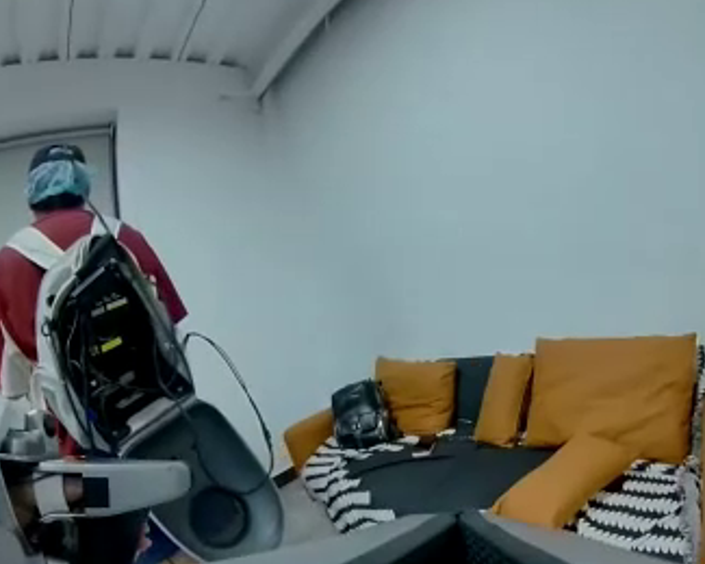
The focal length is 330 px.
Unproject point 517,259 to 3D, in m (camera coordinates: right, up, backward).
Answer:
(0.593, 0.102, -1.110)

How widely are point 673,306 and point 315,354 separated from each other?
2.035 m

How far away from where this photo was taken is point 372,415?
4.502 feet

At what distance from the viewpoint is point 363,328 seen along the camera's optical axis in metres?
1.848

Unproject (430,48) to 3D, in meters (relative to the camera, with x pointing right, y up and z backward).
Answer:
(0.279, 1.062, -1.355)

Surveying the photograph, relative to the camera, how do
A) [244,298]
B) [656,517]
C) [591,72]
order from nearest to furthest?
[656,517] → [591,72] → [244,298]

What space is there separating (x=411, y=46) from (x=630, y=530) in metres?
1.967

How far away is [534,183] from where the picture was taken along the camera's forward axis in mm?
1037

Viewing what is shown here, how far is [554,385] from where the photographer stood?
0.851m

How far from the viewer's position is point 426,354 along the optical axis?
59.03 inches

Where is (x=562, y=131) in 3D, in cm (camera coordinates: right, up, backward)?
(66.6, 55.1, -94.2)

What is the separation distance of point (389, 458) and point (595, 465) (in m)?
0.801

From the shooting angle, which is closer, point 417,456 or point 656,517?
point 656,517

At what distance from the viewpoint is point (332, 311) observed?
2056 millimetres

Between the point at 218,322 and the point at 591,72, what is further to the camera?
the point at 218,322

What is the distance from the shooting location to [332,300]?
6.694ft

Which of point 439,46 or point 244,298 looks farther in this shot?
point 244,298

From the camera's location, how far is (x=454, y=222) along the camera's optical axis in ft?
4.347

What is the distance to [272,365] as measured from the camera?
2.110 m

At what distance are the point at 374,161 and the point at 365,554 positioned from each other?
1740 millimetres

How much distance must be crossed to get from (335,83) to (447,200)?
3.605 ft

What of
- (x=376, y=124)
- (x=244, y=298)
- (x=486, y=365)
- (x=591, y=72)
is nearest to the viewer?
(x=591, y=72)

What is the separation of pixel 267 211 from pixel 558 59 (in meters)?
1.910
